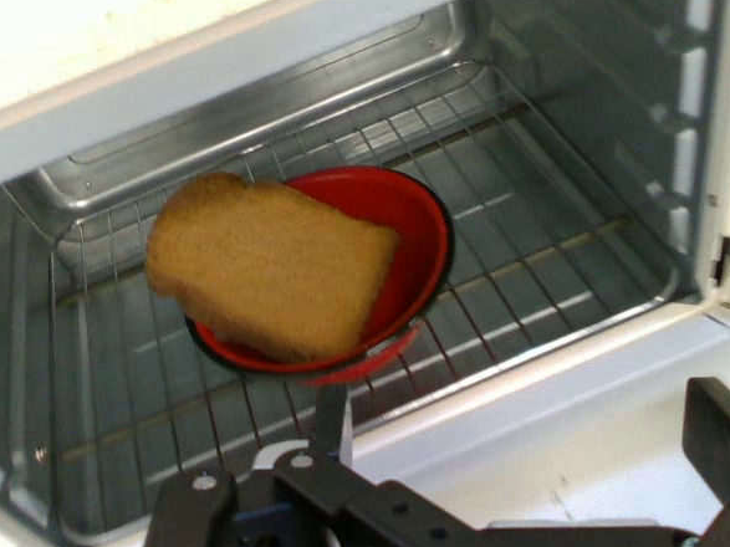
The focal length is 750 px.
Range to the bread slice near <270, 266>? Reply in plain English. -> Measured from the camera, the bread slice near <270, 266> is 42.2 cm away.
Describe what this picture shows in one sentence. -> A slice of bread rests in a red bowl with a dark rim on the wire rack of an open oven, with a black robot gripper in the foreground.
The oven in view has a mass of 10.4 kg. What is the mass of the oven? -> 10.4 kg
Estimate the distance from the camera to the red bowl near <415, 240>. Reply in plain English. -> The depth at the red bowl near <415, 240> is 43.5 cm.
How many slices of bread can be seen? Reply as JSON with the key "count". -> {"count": 1}
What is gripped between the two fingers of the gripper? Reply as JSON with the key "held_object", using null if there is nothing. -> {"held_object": null}
